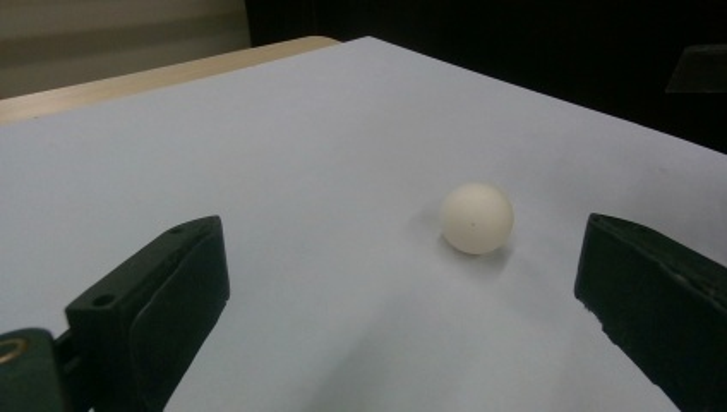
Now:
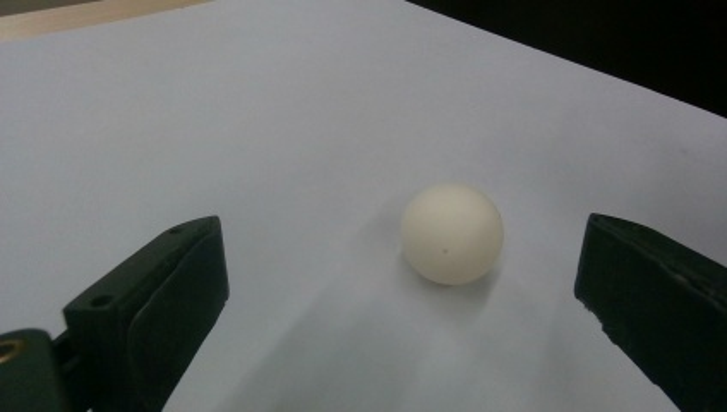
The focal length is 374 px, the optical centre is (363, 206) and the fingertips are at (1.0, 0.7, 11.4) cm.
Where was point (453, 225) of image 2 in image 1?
[479, 207]
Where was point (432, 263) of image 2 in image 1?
[463, 235]
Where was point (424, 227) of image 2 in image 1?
[458, 209]
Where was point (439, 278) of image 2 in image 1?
[468, 248]
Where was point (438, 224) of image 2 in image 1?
[468, 206]
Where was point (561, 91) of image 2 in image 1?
[560, 124]
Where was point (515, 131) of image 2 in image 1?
[524, 153]
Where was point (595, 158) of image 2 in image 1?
[590, 173]
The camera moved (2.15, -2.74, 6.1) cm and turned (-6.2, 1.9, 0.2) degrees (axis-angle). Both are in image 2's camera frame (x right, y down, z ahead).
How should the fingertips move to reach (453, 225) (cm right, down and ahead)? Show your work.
Match in image 1: (479, 207)
Lens distortion: small
Corrected for the turn = (479, 207) rotated by (6.2, -1.9, -0.2) degrees = (466, 166)
Parallax in y = 166 − 225 = -59 px
Pixels from centre = 166 − 206 = -40 px
Depth = (focal length × move down − pixels from centre × move ahead) / parallax = (374 × (-2.74) − (-40) × 6.1) / (-59) = (-1024.76 − (-244)) / (-59) = -780.76 / (-59) = 13.2 cm
Right of the camera = (x − centre x) × depth / focal length = (453 − 363) × 13.2 / 374 = 3.2 cm
Down from the camera = (y − centre y) × depth / focal length = (225 − 206) × 13.2 / 374 = 0.7 cm
Offset = (right, down, depth) − fingertips = (3.2, 0.7, 13.2) − (1.0, 0.7, 11.4) = (2.2, 0.0, 1.8) cm
Between the fingers? no
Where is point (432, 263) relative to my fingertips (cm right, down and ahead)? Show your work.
Match in image 1: (463, 235)
Lens distortion: small
Corrected for the turn = (463, 235) rotated by (6.2, -1.9, -0.2) degrees = (450, 194)
Parallax in y = 194 − 263 = -69 px
Pixels from centre = 194 − 206 = -12 px
Depth = (focal length × move down − pixels from centre × move ahead) / parallax = (374 × (-2.74) − (-12) × 6.1) / (-69) = (-1024.76 − (-73.2)) / (-69) = -951.56 / (-69) = 13.8 cm
Right of the camera = (x − centre x) × depth / focal length = (432 − 363) × 13.8 / 374 = 2.5 cm
Down from the camera = (y − centre y) × depth / focal length = (263 − 206) × 13.8 / 374 = 2.1 cm
Offset = (right, down, depth) − fingertips = (2.5, 2.1, 13.8) − (1.0, 0.7, 11.4) = (1.5, 1.4, 2.4) cm
Between the fingers? no
